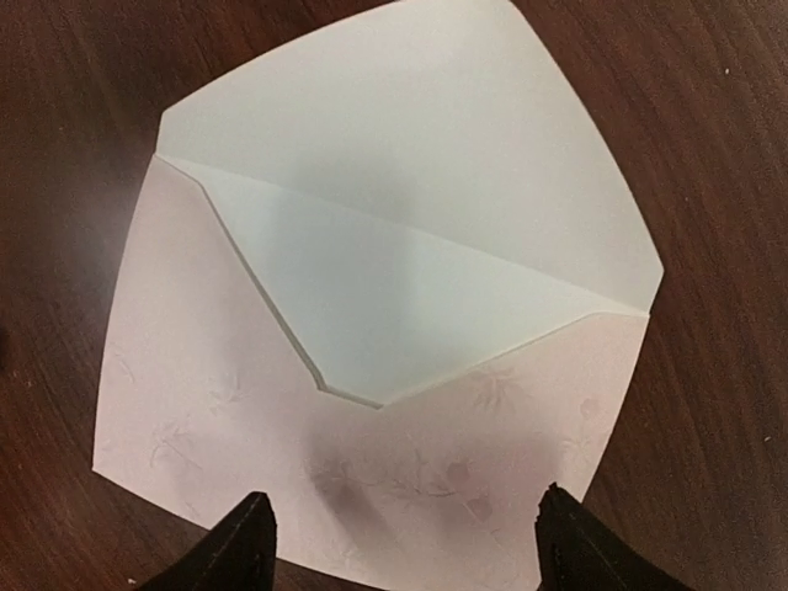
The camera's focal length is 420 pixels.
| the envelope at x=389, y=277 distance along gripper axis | 4.3 cm |
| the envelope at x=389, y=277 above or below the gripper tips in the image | above |
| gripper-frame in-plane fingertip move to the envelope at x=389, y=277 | left by 0.5 cm, up by 4.5 cm |
